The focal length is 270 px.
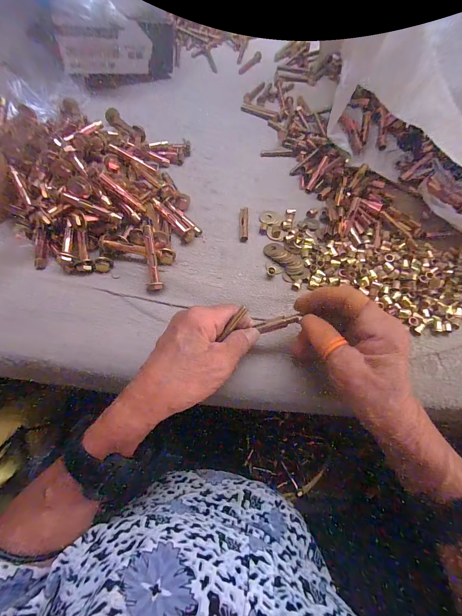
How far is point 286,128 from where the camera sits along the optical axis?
406 millimetres

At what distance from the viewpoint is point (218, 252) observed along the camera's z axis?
31.8 centimetres

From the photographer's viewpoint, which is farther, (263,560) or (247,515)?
(247,515)

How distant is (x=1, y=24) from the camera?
0.34 m

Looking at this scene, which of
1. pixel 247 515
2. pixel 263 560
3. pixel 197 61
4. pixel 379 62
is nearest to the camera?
pixel 263 560

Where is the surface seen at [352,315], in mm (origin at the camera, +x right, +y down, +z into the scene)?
(90, 5, 202)

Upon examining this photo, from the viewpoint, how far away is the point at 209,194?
14.02 inches

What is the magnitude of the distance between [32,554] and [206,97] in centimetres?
57.5

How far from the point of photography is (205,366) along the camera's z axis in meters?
0.20

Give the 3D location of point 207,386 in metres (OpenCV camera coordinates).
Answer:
(-0.017, 0.057, 0.196)

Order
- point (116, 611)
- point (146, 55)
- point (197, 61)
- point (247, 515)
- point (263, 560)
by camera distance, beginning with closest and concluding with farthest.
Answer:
point (116, 611), point (263, 560), point (247, 515), point (146, 55), point (197, 61)

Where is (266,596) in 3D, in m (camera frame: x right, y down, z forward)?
(0.025, 0.202, 0.191)

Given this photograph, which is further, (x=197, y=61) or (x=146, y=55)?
(x=197, y=61)

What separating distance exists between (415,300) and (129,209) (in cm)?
32.4

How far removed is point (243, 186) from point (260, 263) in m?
0.13

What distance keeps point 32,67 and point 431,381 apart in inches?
24.22

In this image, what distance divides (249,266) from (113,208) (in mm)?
158

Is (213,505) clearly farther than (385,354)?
Yes

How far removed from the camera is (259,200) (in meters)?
0.36

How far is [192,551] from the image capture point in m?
0.20

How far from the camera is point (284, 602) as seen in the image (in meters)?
0.19

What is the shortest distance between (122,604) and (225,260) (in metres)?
0.28

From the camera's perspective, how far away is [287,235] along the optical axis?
1.073 feet
